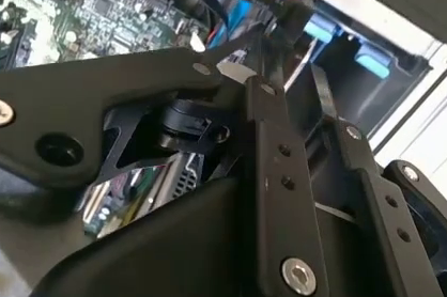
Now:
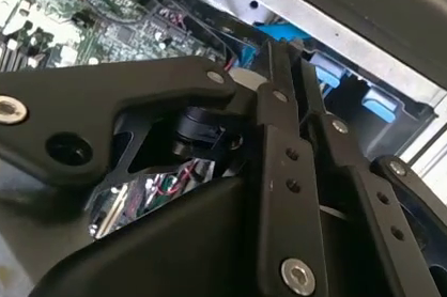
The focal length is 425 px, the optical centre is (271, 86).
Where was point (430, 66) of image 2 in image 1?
[425, 16]
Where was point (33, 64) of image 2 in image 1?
[6, 40]
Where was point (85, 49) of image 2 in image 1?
[61, 24]
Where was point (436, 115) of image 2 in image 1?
[431, 68]
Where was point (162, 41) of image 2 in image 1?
[142, 12]
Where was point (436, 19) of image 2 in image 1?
out of view
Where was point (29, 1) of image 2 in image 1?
out of view
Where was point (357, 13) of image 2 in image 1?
out of view
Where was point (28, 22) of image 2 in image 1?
out of view
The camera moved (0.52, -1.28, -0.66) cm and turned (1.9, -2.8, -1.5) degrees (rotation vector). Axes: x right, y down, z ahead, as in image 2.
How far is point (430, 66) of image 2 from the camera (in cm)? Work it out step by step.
Same point in image 1: (425, 16)
Lens distortion: small
Corrected for the turn = (425, 16) rotated by (-1.9, 2.8, 1.5) degrees = (450, 34)
Disparity in y = 34 - 66 = -32 px
Pixels from centre = 34 - 86 = -52 px
Depth = (focal length · move down - pixels from centre · move ahead) / disparity = (425 · (-1.28) - (-52) · (-0.66)) / (-32) = (-544 - 34.32) / (-32) = -578.32 / (-32) = 18.1 cm
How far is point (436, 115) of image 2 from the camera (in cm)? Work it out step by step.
Same point in image 1: (431, 68)
Lens distortion: small
Corrected for the turn = (431, 68) rotated by (-1.9, 2.8, 1.5) degrees = (455, 86)
Disparity in y = 86 - 115 = -29 px
Pixels from centre = 86 - 86 = 0 px
Depth = (focal length · move down - pixels from centre · move ahead) / disparity = (425 · (-1.28) - 0 · (-0.66)) / (-29) = (-544 - 0) / (-29) = -544 / (-29) = 18.8 cm
